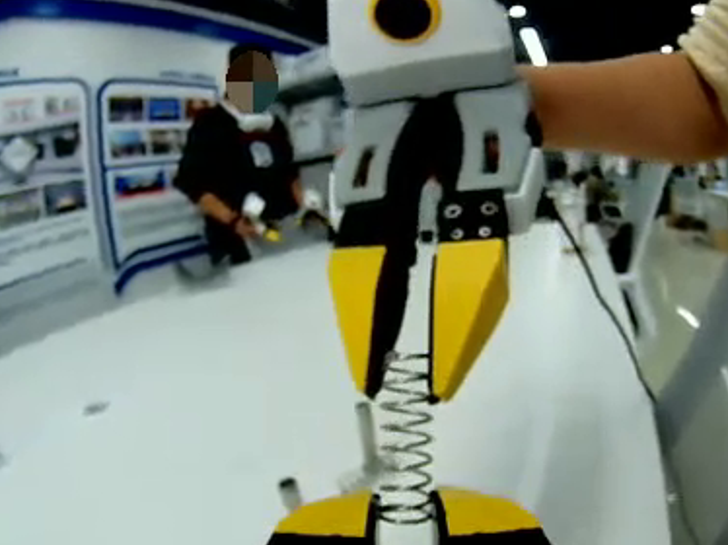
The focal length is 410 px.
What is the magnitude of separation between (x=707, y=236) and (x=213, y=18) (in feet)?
18.560

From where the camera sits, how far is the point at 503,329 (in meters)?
0.533

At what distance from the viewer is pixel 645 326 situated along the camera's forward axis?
75.6cm

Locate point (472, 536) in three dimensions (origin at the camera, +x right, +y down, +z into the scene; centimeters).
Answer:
(2.3, 5.7, 7.4)

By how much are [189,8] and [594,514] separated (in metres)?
3.208

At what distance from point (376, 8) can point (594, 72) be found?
0.179 m

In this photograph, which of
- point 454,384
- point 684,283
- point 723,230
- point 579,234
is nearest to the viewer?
point 454,384

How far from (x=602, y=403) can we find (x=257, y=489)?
308 millimetres

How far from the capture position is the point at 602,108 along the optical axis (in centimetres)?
22.5

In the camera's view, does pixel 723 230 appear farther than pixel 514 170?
Yes

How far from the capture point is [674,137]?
0.219 metres

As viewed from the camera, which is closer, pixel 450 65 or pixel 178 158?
pixel 450 65

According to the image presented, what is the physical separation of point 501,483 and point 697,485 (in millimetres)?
177

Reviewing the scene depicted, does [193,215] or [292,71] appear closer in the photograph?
[193,215]

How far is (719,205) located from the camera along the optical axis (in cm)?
376.2

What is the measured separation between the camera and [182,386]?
0.480 m

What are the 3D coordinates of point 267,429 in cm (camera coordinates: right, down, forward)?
(-9.4, 14.7, 36.6)

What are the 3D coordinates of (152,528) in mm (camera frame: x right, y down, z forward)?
(-160, 184, 232)

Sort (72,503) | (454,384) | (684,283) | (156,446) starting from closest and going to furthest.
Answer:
1. (454,384)
2. (72,503)
3. (156,446)
4. (684,283)

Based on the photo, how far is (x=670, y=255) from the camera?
3.558 metres

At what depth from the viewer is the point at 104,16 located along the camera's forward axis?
173.5 cm

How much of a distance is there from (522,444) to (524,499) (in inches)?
2.49

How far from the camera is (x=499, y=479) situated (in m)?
0.256
